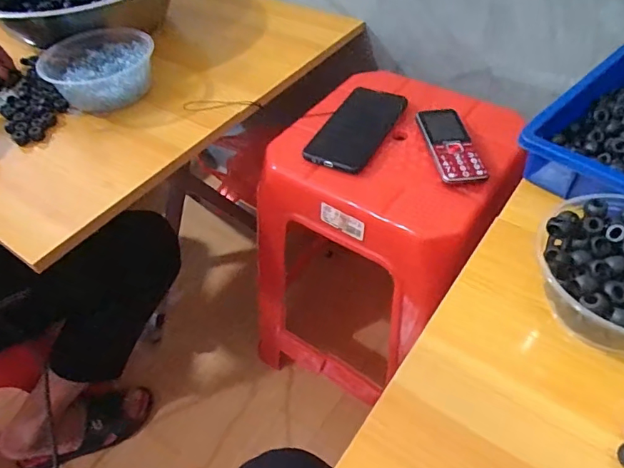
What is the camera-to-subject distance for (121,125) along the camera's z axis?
25.68 inches

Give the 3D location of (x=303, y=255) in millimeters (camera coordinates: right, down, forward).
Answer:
(-19, 46, 1053)

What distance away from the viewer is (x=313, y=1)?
2.696 feet

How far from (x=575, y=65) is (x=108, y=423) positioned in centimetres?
92.0

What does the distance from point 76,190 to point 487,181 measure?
1.603 ft

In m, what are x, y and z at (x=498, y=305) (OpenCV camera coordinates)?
(0.156, 0.060, 0.406)

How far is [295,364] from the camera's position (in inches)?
36.99

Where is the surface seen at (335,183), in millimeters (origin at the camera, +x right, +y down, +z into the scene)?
(28, -60, 575)

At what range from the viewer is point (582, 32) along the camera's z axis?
1.948ft

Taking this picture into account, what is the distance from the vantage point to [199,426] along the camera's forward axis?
2.902 ft

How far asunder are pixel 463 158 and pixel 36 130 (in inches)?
21.09

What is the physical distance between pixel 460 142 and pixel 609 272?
0.269 meters

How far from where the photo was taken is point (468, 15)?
26.23 inches

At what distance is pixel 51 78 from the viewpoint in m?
0.660

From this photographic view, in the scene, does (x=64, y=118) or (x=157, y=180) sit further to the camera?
(x=64, y=118)

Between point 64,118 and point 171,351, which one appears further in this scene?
point 171,351

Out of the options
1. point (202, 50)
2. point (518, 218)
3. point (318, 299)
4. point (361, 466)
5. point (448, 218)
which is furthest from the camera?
point (318, 299)

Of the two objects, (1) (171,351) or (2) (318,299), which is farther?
(2) (318,299)

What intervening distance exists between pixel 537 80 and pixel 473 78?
0.329 ft

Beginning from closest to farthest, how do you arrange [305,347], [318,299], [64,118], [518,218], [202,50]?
[518,218] → [64,118] → [202,50] → [305,347] → [318,299]

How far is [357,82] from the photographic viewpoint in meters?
0.699

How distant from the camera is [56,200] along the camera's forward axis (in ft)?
1.937

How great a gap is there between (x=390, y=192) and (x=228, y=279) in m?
0.624
